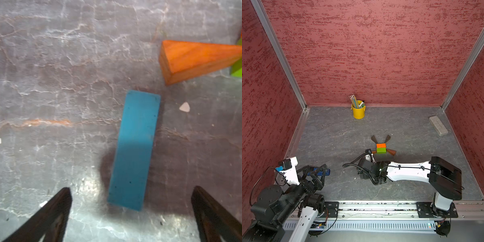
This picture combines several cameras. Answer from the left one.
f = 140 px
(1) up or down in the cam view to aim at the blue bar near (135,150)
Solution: up
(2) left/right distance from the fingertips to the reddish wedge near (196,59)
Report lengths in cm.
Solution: 4.7 cm to the right
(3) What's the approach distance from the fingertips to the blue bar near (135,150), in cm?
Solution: around 2.7 cm
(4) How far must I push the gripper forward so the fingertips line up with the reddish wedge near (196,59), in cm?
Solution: around 4.3 cm
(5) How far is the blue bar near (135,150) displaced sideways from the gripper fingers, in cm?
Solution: 0.4 cm to the right
